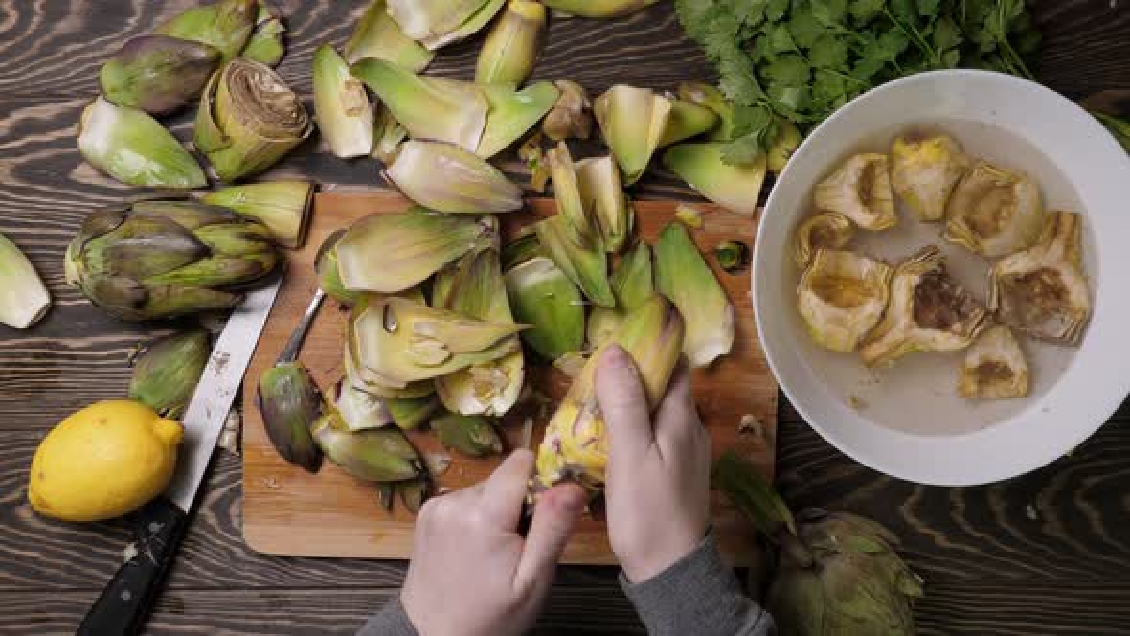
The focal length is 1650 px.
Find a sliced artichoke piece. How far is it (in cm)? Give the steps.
Location: (406, 248)
Edges: (338, 265), (495, 225)
Span in the image = √((495 - 338)² + (265 - 225)²) = 162 px
Physical span ≈ 8.8 cm
Distance = focal length × physical span / span in the image = 1650 × 8.8 / 162 = 89.6 cm
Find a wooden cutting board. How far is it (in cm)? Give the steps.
Location: (355, 502)
Edges: (244, 441), (765, 364)
Span in the image = √((765 - 244)² + (441 - 364)²) = 527 px
Physical span ≈ 29.5 cm
Distance = focal length × physical span / span in the image = 1650 × 29.5 / 527 = 92.4 cm
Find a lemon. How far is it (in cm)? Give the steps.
Location: (104, 462)
Edges: (27, 497), (180, 426)
Span in the image = √((180 - 27)² + (497 - 426)²) = 169 px
Physical span ≈ 9.1 cm
Distance = focal length × physical span / span in the image = 1650 × 9.1 / 169 = 88.8 cm
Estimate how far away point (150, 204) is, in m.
0.908
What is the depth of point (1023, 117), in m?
0.829
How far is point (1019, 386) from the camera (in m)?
0.858
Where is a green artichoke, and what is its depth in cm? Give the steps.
Location: (167, 259)
Edges: (66, 263), (276, 253)
Span in the image = √((276 - 66)² + (263 - 253)²) = 210 px
Physical span ≈ 11.4 cm
Distance = focal length × physical span / span in the image = 1650 × 11.4 / 210 = 89.6 cm
